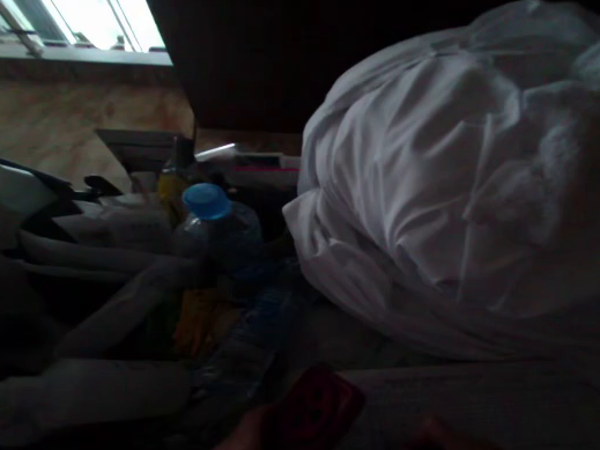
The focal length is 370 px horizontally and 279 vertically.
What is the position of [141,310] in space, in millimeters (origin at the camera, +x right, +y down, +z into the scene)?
(-160, 117, 376)

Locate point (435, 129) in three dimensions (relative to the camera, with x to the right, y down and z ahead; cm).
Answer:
(7.9, -7.0, 22.7)

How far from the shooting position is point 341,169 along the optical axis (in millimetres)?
303

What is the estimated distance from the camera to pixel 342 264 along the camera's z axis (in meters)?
0.312

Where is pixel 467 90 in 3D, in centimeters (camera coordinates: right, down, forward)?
(10.1, -10.2, 24.0)

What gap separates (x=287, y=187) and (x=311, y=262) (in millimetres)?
179

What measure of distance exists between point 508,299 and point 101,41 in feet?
23.409

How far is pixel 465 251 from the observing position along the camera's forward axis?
0.195 meters

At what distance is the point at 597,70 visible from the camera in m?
0.234

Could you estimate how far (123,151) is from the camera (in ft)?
1.583

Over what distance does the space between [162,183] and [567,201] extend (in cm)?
35.1

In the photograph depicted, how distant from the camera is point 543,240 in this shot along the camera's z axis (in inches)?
7.35

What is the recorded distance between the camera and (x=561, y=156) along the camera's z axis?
182 millimetres

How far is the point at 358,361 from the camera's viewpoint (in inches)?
14.54

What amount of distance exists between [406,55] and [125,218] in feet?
1.057

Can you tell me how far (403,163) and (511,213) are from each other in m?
0.071

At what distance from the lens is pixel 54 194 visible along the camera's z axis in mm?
459
